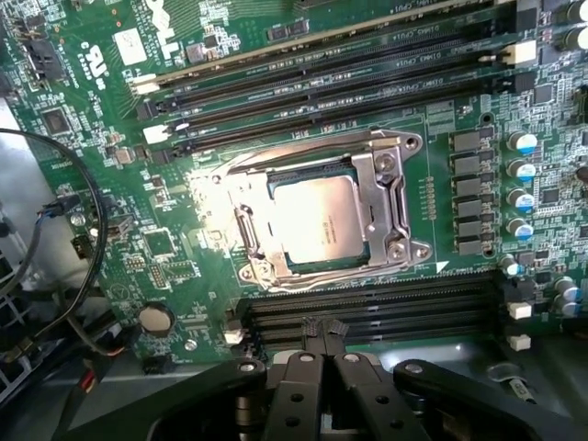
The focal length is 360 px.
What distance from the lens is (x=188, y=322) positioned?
226mm

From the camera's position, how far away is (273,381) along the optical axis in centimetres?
10.4

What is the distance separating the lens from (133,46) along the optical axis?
0.161 m

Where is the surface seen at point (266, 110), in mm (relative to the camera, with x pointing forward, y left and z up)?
(162, 12, 51)

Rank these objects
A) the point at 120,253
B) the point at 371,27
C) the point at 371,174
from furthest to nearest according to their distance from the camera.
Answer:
the point at 120,253
the point at 371,174
the point at 371,27

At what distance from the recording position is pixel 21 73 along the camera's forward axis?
0.565 feet

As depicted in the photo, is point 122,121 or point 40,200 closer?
point 122,121

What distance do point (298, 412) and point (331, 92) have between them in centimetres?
12.6

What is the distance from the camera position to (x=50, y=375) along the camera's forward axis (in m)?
0.256

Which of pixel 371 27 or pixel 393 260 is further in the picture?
pixel 393 260

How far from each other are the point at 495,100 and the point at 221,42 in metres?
0.119

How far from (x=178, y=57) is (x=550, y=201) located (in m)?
0.181

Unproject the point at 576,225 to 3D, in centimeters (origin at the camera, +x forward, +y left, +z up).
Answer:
(16.8, -13.3, 0.0)

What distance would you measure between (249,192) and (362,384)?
110 mm

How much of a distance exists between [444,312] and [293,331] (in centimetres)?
8.5

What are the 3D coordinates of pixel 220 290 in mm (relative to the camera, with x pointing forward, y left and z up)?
(212, 43, -39)

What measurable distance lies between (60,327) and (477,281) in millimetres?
261

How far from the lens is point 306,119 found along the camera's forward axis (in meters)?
0.162

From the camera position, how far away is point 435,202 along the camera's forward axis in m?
0.172

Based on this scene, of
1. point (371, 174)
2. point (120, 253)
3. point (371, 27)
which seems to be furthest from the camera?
point (120, 253)

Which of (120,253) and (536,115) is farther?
(120,253)

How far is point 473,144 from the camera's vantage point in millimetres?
152

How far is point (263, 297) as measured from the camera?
0.209m
